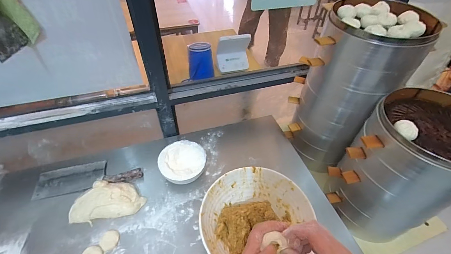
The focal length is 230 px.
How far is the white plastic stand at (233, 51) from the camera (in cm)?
81.0
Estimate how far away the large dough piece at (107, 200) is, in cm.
62.8
